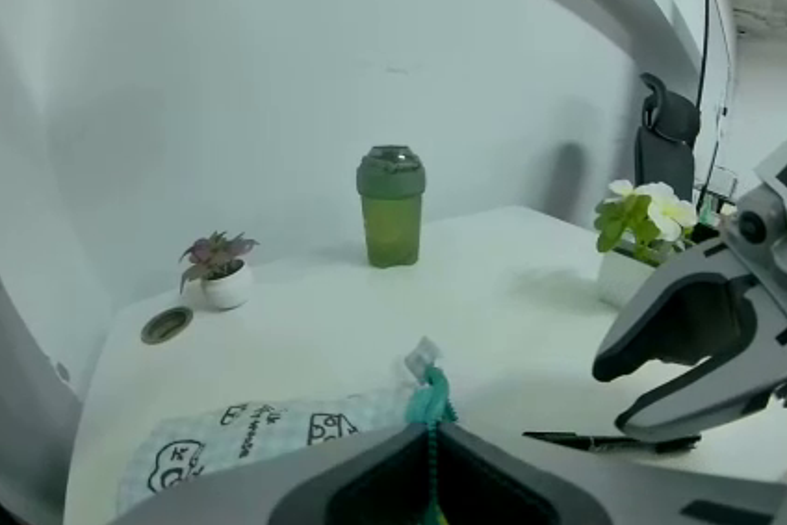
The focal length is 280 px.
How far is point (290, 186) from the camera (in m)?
0.434
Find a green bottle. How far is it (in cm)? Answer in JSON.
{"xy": [388, 206], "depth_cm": 32.7}
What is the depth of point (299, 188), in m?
0.445
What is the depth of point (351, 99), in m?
0.422
